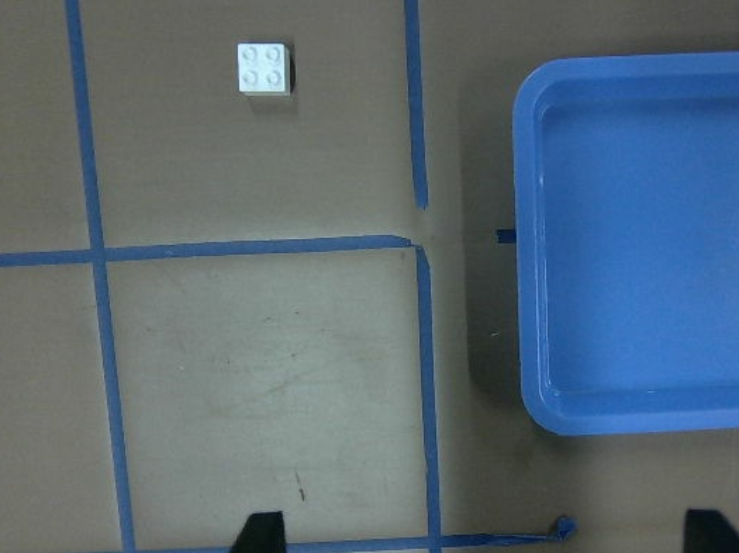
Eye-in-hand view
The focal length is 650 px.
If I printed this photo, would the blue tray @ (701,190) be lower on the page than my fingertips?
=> no
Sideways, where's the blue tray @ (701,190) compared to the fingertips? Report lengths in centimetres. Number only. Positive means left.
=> -18.1
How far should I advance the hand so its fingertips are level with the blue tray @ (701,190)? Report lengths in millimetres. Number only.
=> 337
